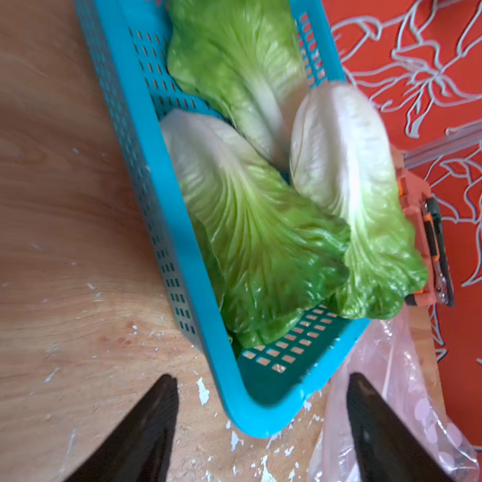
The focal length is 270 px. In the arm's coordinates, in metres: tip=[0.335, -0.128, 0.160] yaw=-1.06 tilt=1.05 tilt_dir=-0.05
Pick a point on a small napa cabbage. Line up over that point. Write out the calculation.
Small napa cabbage: at (236, 62)
Going straight down, the gripper lands at: (125, 362)
Error right in the picture ≈ 0.035 m
Error up in the picture ≈ 0.239 m
Picture right, in the arm's axes = (cos(yaw), sin(yaw)) = (cos(-1.06), sin(-1.06)) = (0.489, -0.872)
Picture up, in the arm's axes = (-sin(yaw), cos(yaw)) = (0.872, 0.489)
Move = error right × picture right + error up × picture up = 0.035 × (0.489, -0.872) + 0.239 × (0.872, 0.489) = (0.226, 0.086) m
New position = tip + move = (0.335, -0.128) + (0.226, 0.086) = (0.561, -0.042) m
Length of the move = √(0.226² + 0.086²) = 0.242 m
Lined up before the move (within 0.02 m)? 0.242 ≥ 0.02, so no
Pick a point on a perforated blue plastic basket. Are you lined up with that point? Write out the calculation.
Perforated blue plastic basket: at (265, 384)
Going straight down, the gripper lands at: (125, 362)
Error right in the picture ≈ 0.052 m
Error up in the picture ≈ -0.009 m
Picture right, in the arm's axes = (cos(yaw), sin(yaw)) = (cos(-1.06), sin(-1.06)) = (0.489, -0.872)
Picture up, in the arm's axes = (-sin(yaw), cos(yaw)) = (0.872, 0.489)
Move = error right × picture right + error up × picture up = 0.052 × (0.489, -0.872) + (-0.009) × (0.872, 0.489) = (0.018, -0.050) m
New position = tip + move = (0.335, -0.128) + (0.018, -0.050) = (0.353, -0.178) m
Length of the move = √(0.018² + (-0.050)²) = 0.053 m
Lined up (within 0.02 m)? 0.053 ≥ 0.02, so no
